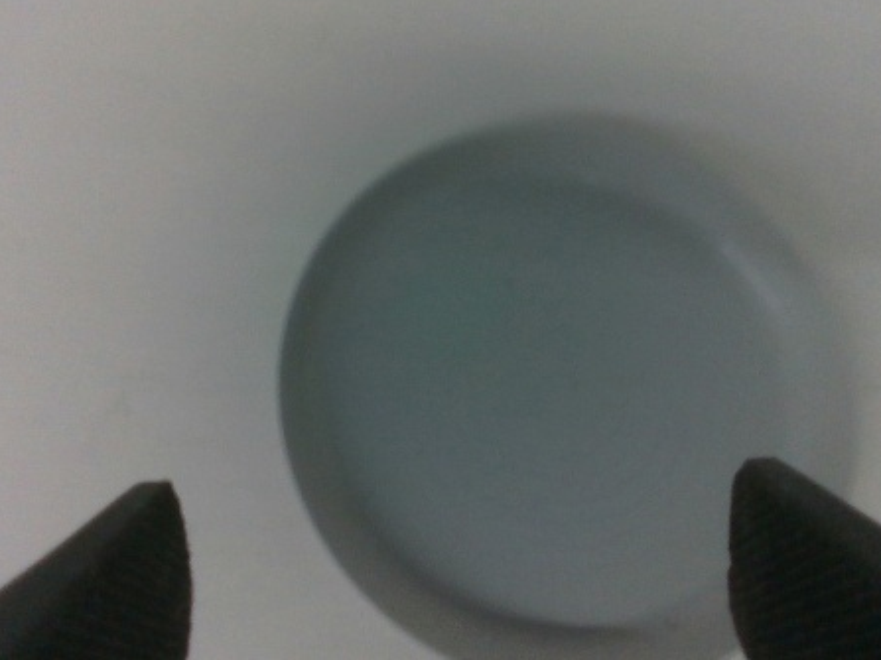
You're trying to reach the grey-blue bowl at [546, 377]. Move left or right?
Answer:
right
After going 32 cm forward, am I still short of the grey-blue bowl? Answer yes or no.
Answer:
no
